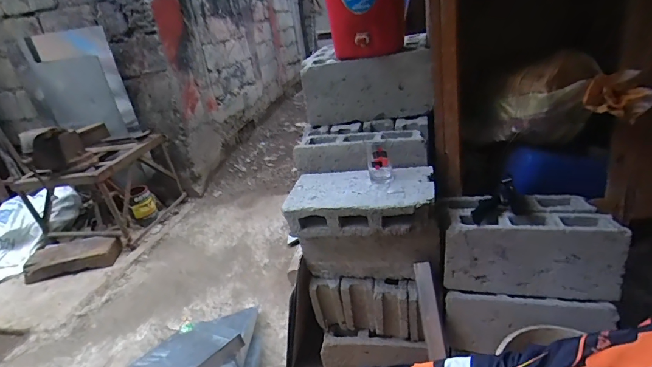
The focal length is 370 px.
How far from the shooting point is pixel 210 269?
193.4 centimetres

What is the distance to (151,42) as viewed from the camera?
2304mm

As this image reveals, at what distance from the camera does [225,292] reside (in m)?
1.771

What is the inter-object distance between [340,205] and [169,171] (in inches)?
78.06

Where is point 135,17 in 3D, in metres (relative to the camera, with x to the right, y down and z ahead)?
(-1.148, -0.998, 2.219)

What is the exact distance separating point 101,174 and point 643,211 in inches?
92.86

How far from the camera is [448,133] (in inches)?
42.68

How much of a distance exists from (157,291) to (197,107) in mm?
1418

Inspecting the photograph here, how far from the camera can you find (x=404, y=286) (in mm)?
1074

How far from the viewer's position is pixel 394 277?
1112 millimetres

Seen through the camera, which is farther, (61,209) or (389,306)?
(61,209)

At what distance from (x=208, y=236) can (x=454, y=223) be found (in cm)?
171.5

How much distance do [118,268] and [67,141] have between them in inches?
29.88

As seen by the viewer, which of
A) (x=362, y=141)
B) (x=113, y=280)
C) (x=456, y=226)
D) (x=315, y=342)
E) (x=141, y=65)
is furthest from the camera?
(x=141, y=65)

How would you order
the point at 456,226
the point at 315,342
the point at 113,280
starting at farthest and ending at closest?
the point at 113,280 > the point at 315,342 > the point at 456,226

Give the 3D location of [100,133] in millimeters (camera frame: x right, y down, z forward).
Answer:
(-1351, -301, 2210)

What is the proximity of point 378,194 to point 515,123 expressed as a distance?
0.423 metres

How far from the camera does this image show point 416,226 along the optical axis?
955 millimetres

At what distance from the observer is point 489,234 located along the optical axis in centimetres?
90.2

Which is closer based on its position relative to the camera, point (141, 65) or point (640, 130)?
point (640, 130)

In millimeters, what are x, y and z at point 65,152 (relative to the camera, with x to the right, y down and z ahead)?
(-1447, -174, 2048)

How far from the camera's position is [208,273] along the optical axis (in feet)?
6.232

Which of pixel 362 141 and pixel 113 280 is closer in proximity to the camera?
pixel 362 141
